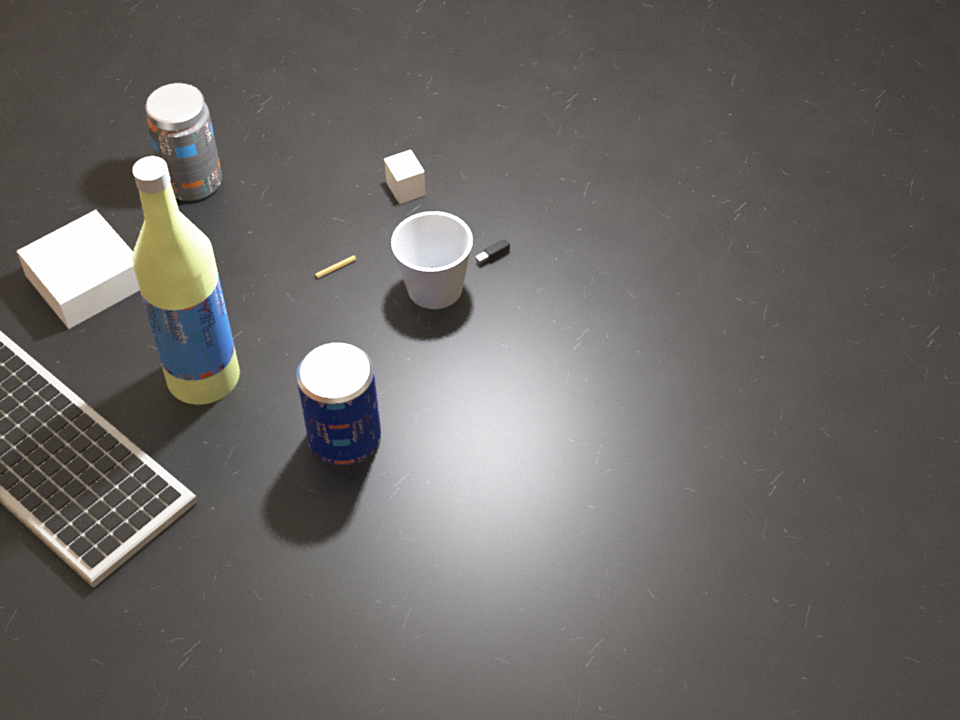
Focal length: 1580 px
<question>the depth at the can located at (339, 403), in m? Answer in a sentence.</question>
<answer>The can located at (339, 403) lies at roughly 1.49 m from the camera.</answer>
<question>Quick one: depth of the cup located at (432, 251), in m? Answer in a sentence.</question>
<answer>The image puts the cup located at (432, 251) at a depth of 1.72 m.</answer>
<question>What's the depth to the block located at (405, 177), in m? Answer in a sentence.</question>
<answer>From the lens, the block located at (405, 177) is about 1.77 m away.</answer>
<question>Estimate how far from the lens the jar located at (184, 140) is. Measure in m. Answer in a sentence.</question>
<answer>Seen from the camera, the jar located at (184, 140) lies at a depth of 1.73 m.</answer>
